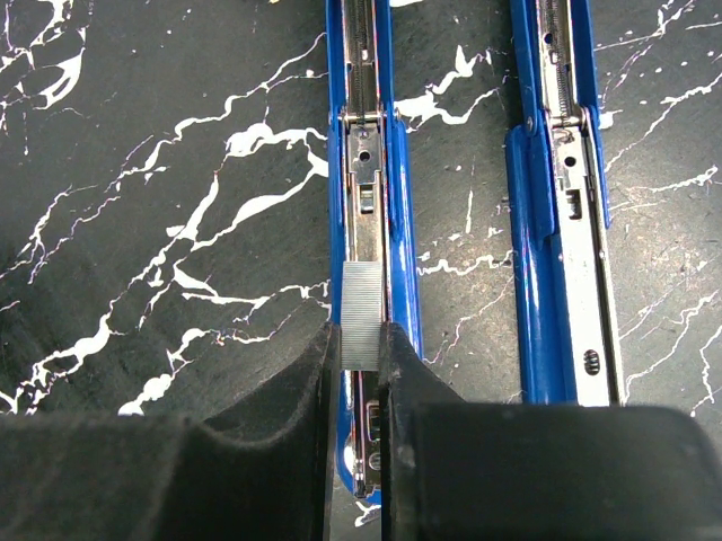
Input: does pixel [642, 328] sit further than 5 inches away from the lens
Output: Yep
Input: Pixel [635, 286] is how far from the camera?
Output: 7.4 inches
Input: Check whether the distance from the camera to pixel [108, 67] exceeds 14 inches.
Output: Nope
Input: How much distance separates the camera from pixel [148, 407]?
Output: 8.2 inches
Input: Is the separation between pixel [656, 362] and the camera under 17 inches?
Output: Yep
